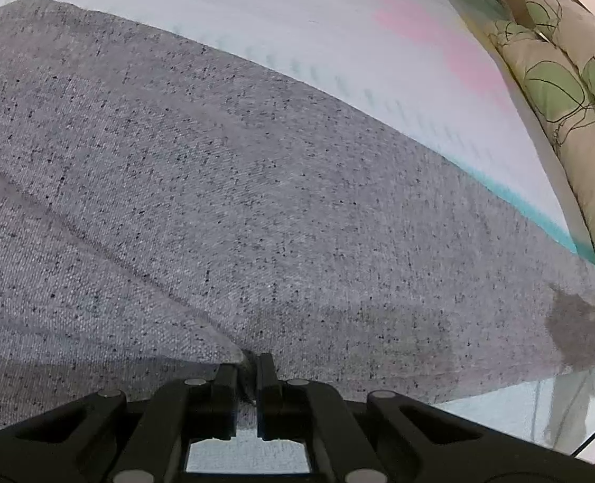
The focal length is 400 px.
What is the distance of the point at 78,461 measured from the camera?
5.4 centimetres

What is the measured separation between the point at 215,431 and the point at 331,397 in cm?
3.2

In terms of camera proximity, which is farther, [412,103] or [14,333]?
[412,103]

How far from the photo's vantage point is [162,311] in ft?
0.482

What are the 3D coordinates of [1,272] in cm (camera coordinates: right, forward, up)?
(-11.1, 11.6, -0.9)

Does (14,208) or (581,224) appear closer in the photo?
(14,208)

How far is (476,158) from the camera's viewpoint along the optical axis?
1.236 ft

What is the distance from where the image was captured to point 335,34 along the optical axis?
345 mm

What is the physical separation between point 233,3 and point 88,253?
0.261m

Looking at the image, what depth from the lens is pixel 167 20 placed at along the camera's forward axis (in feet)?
0.788

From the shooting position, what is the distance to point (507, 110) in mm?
546

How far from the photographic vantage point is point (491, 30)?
2.444 ft

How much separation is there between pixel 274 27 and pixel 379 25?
18.8 centimetres

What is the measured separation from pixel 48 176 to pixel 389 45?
38.6cm

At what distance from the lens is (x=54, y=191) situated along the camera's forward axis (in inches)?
5.45

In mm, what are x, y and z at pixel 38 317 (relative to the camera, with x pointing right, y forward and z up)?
(-95, 119, -27)

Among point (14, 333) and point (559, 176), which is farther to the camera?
point (559, 176)

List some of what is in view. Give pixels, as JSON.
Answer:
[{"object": "grey pants", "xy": [169, 182]}]
